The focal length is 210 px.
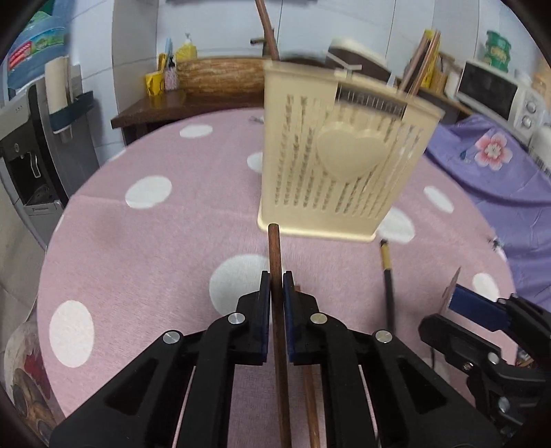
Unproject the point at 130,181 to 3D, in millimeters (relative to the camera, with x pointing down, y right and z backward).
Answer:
(-61, -215, -256)

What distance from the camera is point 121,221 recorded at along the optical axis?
0.665 feet

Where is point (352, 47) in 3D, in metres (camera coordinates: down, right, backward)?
(-0.714, 0.316, -0.602)

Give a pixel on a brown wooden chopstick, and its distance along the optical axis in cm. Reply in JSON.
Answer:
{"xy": [274, 248], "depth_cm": 13.0}

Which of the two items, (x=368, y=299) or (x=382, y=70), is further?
(x=382, y=70)

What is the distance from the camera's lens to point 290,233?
215 mm

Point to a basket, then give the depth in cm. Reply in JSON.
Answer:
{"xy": [214, 76], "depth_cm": 50.3}

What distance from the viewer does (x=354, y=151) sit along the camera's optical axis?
0.471 ft

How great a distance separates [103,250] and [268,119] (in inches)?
8.32

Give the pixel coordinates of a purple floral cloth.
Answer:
(499, 172)

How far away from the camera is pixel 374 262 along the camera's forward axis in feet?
0.657

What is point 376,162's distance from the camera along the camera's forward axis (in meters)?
0.149

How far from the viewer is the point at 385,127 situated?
12.7 centimetres

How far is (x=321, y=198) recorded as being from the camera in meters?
0.183

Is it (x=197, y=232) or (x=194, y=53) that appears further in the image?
(x=194, y=53)

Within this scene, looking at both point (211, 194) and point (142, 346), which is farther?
point (211, 194)

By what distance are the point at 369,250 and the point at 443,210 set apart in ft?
0.700

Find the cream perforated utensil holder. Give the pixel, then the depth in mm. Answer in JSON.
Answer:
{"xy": [341, 172], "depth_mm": 160}

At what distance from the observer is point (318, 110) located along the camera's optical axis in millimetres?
125

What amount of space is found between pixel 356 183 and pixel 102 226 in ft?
0.921

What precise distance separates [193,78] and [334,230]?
0.630m
